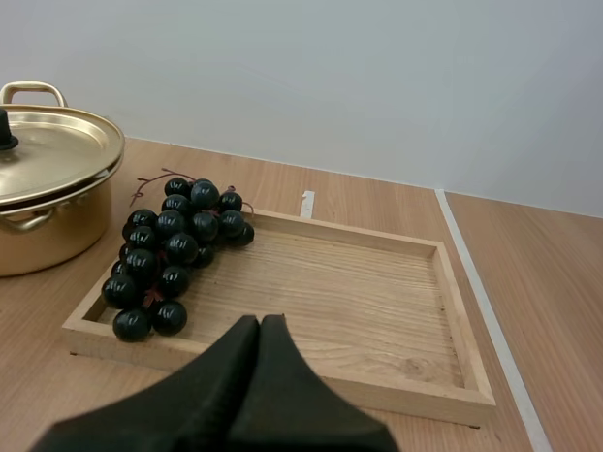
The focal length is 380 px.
<question>Is the spot at pixel x=195, y=386 at a shallower depth than the spot at pixel x=570, y=174? (yes/no)</question>
<answer>Yes</answer>
<question>Between the spot at pixel x=503, y=157 and the spot at pixel x=392, y=276, what's closest to the camera?</question>
<answer>The closer one is the spot at pixel x=392, y=276.</answer>
<question>Verify: the spot at pixel x=239, y=99 has smaller depth from the camera than the spot at pixel x=509, y=265. (yes/no)</question>
<answer>No</answer>
<question>Estimate, in the real 3D scene, the distance from the spot at pixel x=195, y=386 to the spot at pixel x=570, y=174.</question>
<answer>Roughly 532 millimetres in a straight line.</answer>
<question>What's the depth of the spot at pixel x=180, y=43 in this frame?</question>
<answer>I'd estimate 415 millimetres.</answer>
